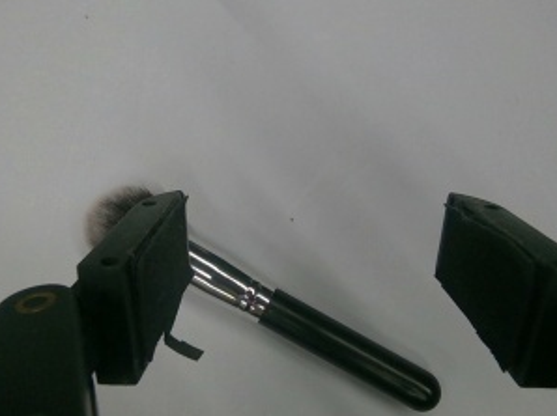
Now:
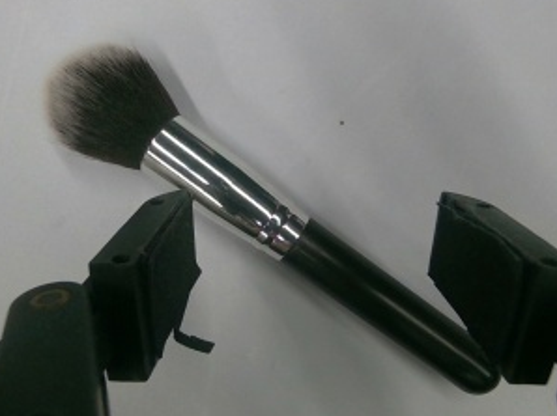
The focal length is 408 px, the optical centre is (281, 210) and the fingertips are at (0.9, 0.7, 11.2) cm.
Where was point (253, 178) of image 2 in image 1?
[231, 263]
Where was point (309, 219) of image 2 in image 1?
[275, 289]
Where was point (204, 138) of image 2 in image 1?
[196, 241]
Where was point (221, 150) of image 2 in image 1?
[209, 248]
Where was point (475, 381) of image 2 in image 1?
[420, 399]
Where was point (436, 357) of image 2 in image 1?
[384, 381]
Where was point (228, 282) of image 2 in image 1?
[220, 348]
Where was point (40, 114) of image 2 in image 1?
[81, 236]
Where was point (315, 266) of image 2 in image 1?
[283, 322]
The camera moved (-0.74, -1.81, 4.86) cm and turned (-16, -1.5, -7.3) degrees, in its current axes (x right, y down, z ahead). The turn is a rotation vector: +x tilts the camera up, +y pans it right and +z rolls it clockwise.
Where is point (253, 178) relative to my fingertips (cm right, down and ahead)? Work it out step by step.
Match in image 1: (231, 263)
Lens distortion: small
With the camera's turn undone = (231, 263) rotated by (16, 1.5, 7.3) degrees = (243, 142)
Shift in y = 142 − 178 = -36 px
Pixels from centre = 142 − 210 = -68 px
Depth = (focal length × move down − pixels from centre × move ahead) / shift = (408 × (-1.81) − (-68) × 4.86) / (-36) = (-738.48 − (-330.48)) / (-36) = -408 / (-36) = 11.3 cm
Right of the camera = (x − centre x) × depth / focal length = (253 − 281) × 11.3 / 408 = -0.8 cm
Down from the camera = (y − centre y) × depth / focal length = (178 − 210) × 11.3 / 408 = -0.9 cm
Offset = (right, down, depth) − fingertips = (-0.8, -0.9, 11.3) − (0.9, 0.7, 11.2) = (-1.7, -1.6, 0.1) cm
Is that point where the fingertips would close? maybe
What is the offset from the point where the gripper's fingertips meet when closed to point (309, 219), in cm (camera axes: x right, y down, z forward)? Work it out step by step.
Match in image 1: (275, 289)
Lens distortion: small
With the camera's turn undone = (275, 289) rotated by (16, 1.5, 7.3) degrees = (283, 174)
Shift in y = 174 − 219 = -45 px
Pixels from centre = 174 − 210 = -36 px
Depth = (focal length × move down − pixels from centre × move ahead) / shift = (408 × (-1.81) − (-36) × 4.86) / (-45) = (-738.48 − (-174.96)) / (-45) = -563.52 / (-45) = 12.5 cm
Right of the camera = (x − centre x) × depth / focal length = (309 − 281) × 12.5 / 408 = 0.9 cm
Down from the camera = (y − centre y) × depth / focal length = (219 − 210) × 12.5 / 408 = 0.3 cm
Offset = (right, down, depth) − fingertips = (0.9, 0.3, 12.5) − (0.9, 0.7, 11.2) = (0.0, -0.4, 1.3) cm
Is that point where the fingertips would close? maybe
